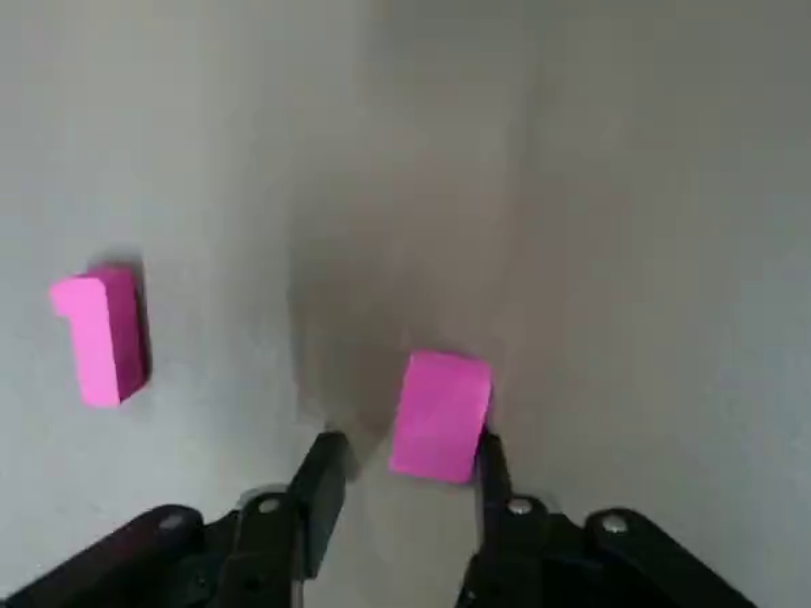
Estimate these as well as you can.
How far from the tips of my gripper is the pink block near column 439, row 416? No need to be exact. About 2 cm.
